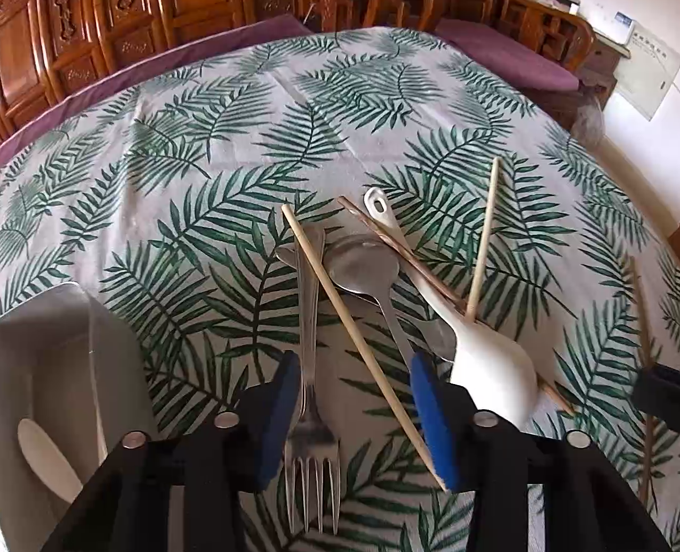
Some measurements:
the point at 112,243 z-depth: 0.204 meters
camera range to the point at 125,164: 0.249 meters
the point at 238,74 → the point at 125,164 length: 0.193 meters
